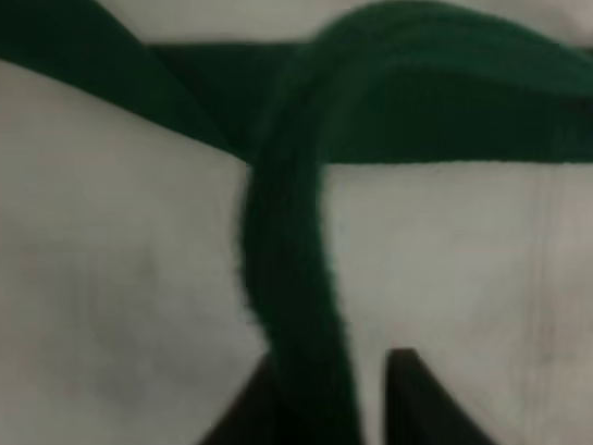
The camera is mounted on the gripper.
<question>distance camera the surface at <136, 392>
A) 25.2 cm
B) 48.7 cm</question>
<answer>A</answer>
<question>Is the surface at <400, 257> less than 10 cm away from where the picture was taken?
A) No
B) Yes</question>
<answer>A</answer>
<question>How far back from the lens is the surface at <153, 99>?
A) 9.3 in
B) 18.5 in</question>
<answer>A</answer>
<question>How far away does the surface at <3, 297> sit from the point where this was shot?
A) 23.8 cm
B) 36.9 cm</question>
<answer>A</answer>
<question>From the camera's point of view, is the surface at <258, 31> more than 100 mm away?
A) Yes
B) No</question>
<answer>A</answer>
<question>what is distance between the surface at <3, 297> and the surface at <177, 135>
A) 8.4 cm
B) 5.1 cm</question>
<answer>A</answer>
